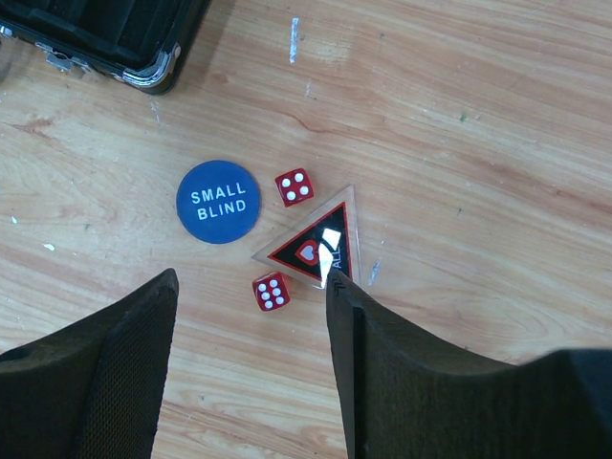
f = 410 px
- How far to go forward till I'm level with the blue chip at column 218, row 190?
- 8.7 cm.
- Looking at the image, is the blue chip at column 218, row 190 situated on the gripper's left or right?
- Left.
